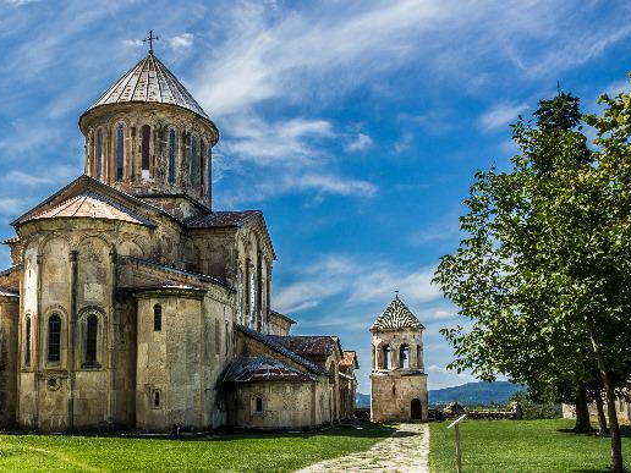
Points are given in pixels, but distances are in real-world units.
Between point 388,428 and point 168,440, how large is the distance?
16.4 metres

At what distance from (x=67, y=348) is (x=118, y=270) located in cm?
307

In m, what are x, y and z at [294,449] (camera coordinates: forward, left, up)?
(19.62, 0.57, -5.62)

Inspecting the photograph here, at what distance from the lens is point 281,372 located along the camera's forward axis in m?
26.9

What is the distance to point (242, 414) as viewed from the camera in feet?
88.2

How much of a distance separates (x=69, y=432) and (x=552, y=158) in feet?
55.7

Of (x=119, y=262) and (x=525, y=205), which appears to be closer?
(x=525, y=205)

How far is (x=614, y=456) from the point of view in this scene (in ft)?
48.3

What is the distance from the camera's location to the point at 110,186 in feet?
98.0

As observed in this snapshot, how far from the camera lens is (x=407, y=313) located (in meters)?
47.8

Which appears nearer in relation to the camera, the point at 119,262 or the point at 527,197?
the point at 527,197

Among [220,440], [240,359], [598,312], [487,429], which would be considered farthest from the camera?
[487,429]

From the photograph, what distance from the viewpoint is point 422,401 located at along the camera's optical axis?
1814 inches

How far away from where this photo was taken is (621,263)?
531 inches

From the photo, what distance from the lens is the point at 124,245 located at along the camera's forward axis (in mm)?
25523

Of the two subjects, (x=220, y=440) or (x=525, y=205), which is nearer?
(x=525, y=205)

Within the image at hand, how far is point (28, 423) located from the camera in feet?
78.9

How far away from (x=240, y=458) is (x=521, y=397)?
4769 cm

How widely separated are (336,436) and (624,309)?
1389 centimetres

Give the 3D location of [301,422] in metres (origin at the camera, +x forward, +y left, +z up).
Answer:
(26.93, 0.52, -6.73)

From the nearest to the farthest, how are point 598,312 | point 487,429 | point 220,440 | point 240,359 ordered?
1. point 598,312
2. point 220,440
3. point 240,359
4. point 487,429

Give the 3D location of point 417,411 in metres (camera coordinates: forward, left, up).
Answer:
(46.26, -6.29, -10.80)

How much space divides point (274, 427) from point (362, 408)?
30866 millimetres
